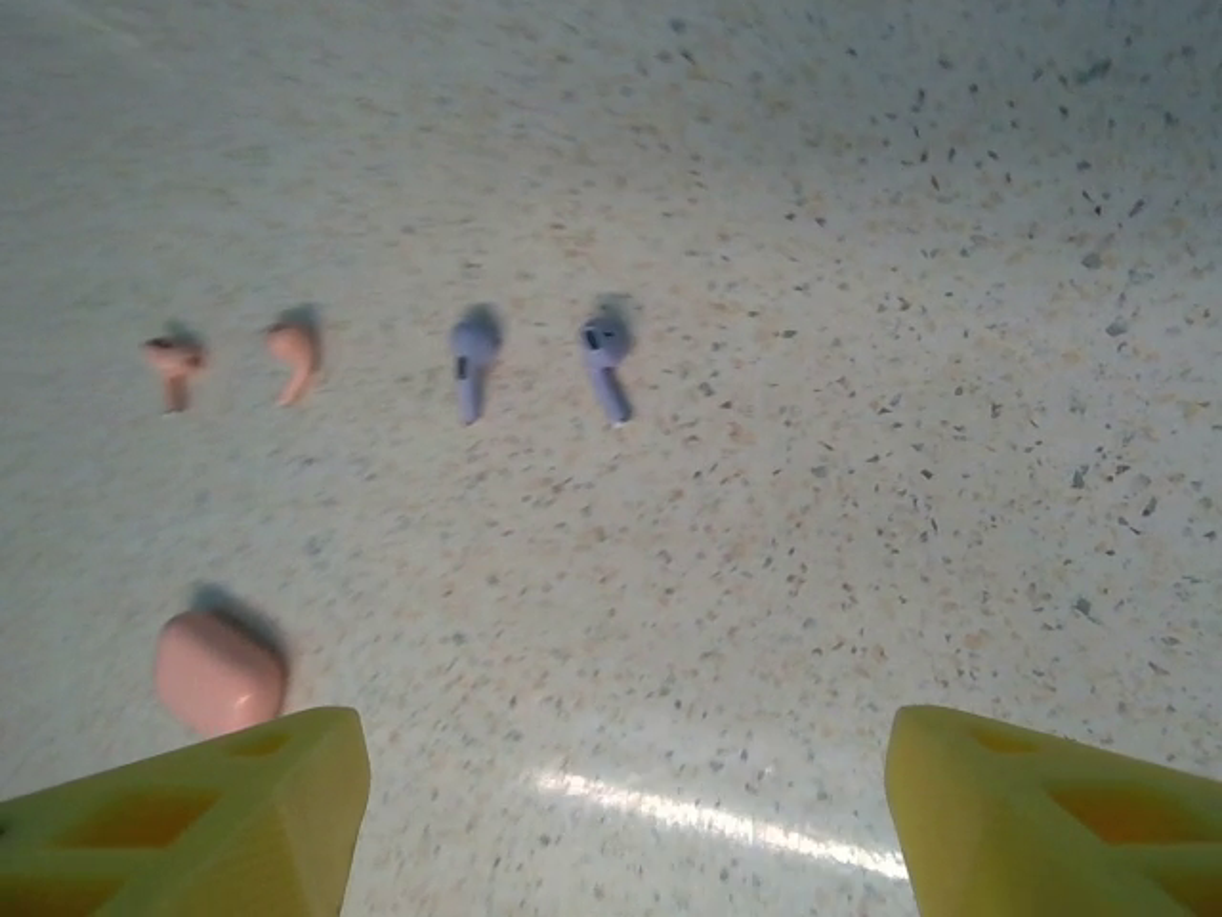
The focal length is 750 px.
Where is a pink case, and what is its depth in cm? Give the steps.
Position in the image: (222, 682)
Opposite edges: (185, 721), (247, 634)
Span in the image = √((247 − 185)² + (721 − 634)²) = 107 px
Physical span ≈ 4.3 cm
Depth = focal length × physical span / span in the image = 750 × 4.3 / 107 = 30.1 cm
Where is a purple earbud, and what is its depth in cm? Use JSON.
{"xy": [604, 335], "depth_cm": 21.8}
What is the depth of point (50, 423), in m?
0.352
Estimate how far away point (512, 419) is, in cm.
24.7
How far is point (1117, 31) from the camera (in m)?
0.173
